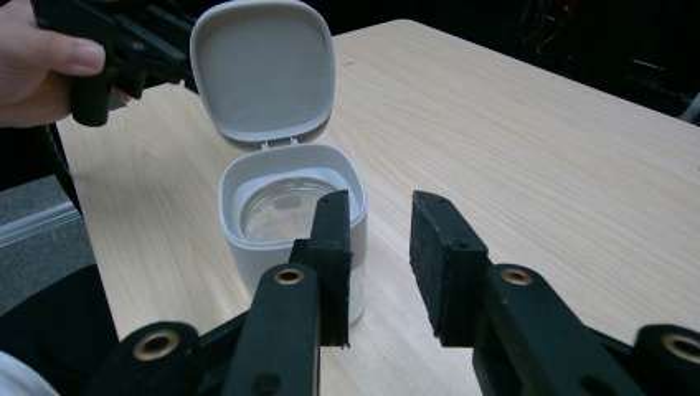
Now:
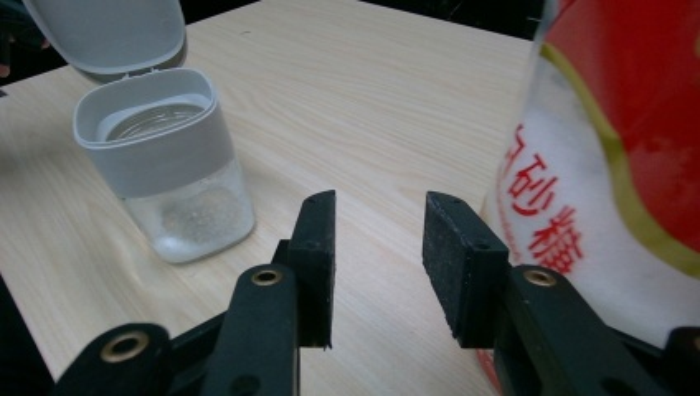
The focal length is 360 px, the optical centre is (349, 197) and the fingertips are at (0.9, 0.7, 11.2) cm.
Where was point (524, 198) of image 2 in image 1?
out of view
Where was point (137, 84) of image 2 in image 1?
[276, 155]
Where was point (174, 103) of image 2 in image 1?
[308, 176]
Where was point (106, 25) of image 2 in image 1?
[258, 94]
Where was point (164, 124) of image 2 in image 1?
[292, 194]
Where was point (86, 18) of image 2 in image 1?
[241, 87]
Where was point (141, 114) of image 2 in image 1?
[273, 184]
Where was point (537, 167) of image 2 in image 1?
out of view
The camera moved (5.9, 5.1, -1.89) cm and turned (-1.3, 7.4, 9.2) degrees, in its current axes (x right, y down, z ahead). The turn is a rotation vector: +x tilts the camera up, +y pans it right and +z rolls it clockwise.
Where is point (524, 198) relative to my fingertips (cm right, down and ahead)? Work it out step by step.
In image 1: out of view, so can't triangulate
Depth by eye ≈ 13.5 cm
Right of the camera = (x - centre x) * depth / focal length = (524 - 349) * 13.5 / 360 = 6.6 cm
Down from the camera = (y - centre y) * depth / focal length = (198 - 197) * 13.5 / 360 = 0.0 cm
Offset = (right, down, depth) - fingertips = (6.6, 0.0, 13.5) - (0.9, 0.7, 11.2) = (5.7, -0.7, 2.3) cm
If I closed now, would that point be between the fingertips? no
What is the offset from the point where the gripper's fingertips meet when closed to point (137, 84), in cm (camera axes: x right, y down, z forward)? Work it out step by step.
In image 1: (276, 155)
Lens distortion: small
With the camera's turn undone = (276, 155) rotated by (1.3, -7.4, -9.2) degrees = (219, 162)
Parallax in x = 219 - 137 = 82 px
Pixels from centre = 219 - 349 = -130 px
Depth = (focal length * move right - pixels from centre * move ahead) / parallax = (360 * 5.9 - (-130) * (-1.89)) / 82 = (2124 - 245.7) / 82 = 1878.3 / 82 = 22.9 cm
Right of the camera = (x - centre x) * depth / focal length = (137 - 349) * 22.9 / 360 = -13.5 cm
Down from the camera = (y - centre y) * depth / focal length = (84 - 197) * 22.9 / 360 = -7.2 cm
Offset = (right, down, depth) - fingertips = (-13.5, -7.2, 22.9) - (0.9, 0.7, 11.2) = (-14.4, -7.9, 11.7) cm
If I closed now, would that point be between the fingertips? no
